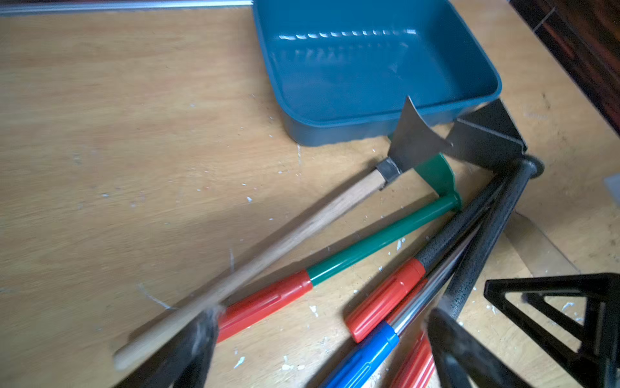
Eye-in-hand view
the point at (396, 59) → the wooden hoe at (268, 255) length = 40.5 cm
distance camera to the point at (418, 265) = 26.3 cm
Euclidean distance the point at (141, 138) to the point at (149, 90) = 7.7 cm
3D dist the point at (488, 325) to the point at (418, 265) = 12.5 cm
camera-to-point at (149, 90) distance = 31.8 cm
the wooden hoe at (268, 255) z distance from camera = 25.1 cm
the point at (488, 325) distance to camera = 27.9 cm
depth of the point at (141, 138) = 29.2 cm
